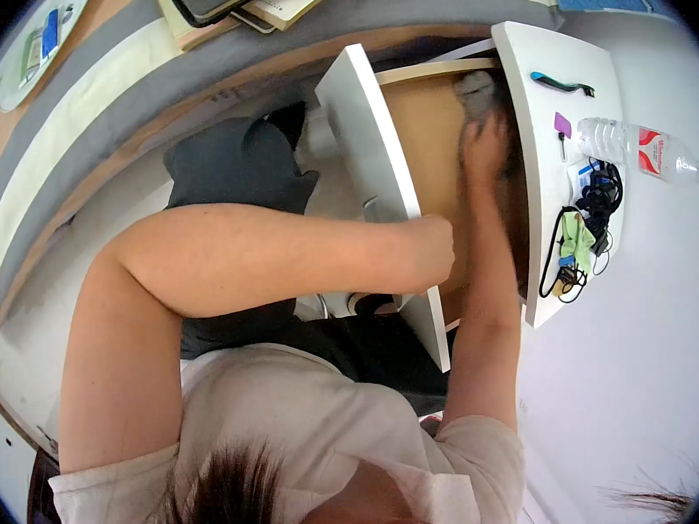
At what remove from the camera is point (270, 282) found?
17.1 centimetres

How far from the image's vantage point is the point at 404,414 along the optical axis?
0.731 ft

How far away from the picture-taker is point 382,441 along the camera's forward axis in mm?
192

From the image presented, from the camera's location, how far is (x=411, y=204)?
0.849 ft

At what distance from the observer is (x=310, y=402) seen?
203 millimetres

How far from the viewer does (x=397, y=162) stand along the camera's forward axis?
241mm

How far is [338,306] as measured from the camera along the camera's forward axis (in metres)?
0.855

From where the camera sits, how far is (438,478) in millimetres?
132

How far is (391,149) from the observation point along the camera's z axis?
0.234 metres
